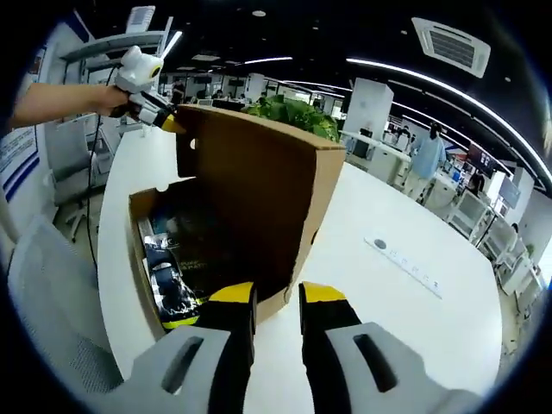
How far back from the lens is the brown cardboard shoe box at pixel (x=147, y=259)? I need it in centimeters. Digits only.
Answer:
19.2
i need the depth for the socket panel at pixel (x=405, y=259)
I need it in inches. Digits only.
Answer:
14.9
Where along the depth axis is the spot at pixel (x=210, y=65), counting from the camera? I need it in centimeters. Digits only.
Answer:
468.0
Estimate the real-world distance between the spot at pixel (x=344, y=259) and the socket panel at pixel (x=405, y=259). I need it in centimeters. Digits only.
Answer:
20.1
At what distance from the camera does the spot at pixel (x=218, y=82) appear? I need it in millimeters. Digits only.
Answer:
5180
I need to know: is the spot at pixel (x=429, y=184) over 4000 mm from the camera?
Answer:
No.
